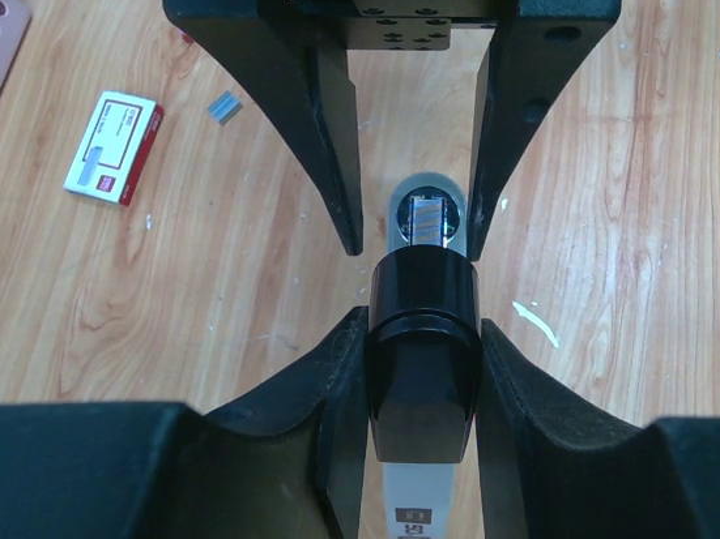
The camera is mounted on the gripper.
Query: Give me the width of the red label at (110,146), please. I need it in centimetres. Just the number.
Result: 4.1
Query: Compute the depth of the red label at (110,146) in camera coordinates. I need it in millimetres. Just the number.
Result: 313
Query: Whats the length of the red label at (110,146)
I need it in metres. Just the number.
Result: 0.068
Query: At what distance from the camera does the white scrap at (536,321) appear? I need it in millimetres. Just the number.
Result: 284
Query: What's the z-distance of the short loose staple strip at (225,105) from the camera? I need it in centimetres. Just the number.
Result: 32.6
